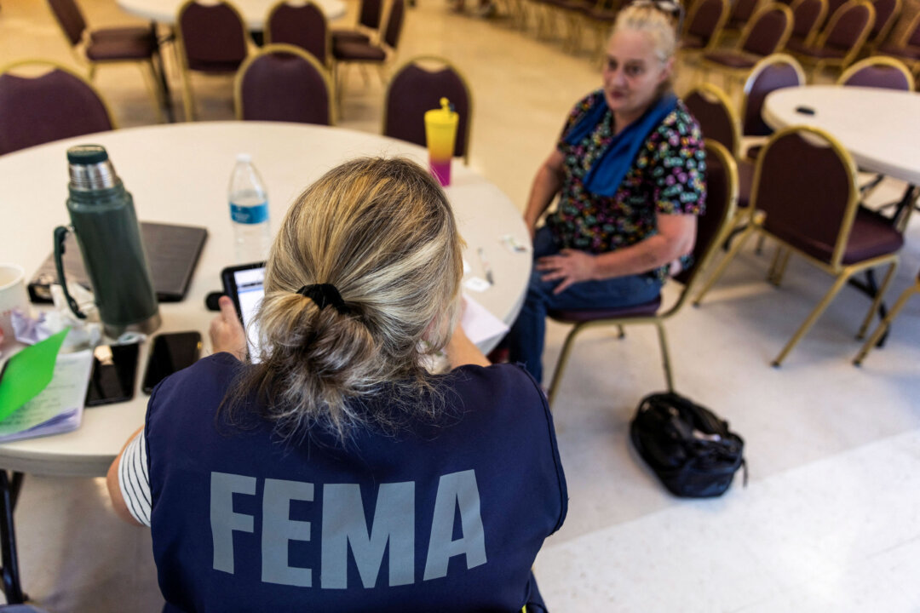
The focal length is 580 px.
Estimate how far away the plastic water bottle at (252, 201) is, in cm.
135.4
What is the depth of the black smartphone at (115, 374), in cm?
95.7
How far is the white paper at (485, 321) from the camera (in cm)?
117.4
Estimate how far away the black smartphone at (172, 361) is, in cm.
99.8
